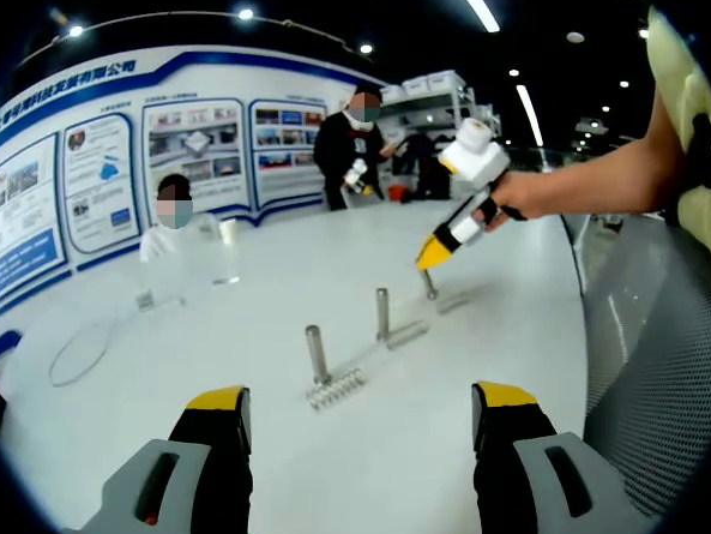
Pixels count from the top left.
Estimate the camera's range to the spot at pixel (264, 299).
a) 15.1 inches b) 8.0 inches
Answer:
a
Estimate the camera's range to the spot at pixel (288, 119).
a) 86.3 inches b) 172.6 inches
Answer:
a
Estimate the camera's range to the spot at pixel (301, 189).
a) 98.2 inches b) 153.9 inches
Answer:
a
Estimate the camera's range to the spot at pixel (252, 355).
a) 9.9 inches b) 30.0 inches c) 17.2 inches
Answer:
a
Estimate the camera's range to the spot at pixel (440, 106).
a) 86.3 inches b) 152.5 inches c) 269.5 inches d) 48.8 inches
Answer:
a
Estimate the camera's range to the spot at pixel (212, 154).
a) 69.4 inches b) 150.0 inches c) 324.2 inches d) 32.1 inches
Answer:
a
